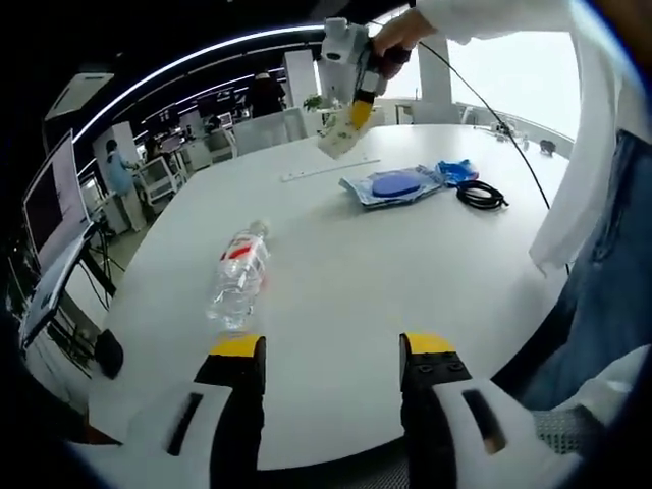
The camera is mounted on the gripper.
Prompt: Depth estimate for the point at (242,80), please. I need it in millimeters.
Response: 4196 mm

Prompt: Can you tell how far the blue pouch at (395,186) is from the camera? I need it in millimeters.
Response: 413 mm

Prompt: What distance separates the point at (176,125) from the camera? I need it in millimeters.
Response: 2348 mm

